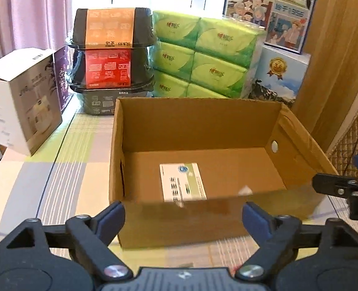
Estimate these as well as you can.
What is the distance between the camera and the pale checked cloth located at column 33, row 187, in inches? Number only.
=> 14.6
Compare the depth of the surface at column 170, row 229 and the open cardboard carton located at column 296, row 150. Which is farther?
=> open cardboard carton located at column 296, row 150
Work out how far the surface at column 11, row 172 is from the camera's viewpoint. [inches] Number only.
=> 15.1
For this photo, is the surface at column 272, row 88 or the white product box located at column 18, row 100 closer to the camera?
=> white product box located at column 18, row 100
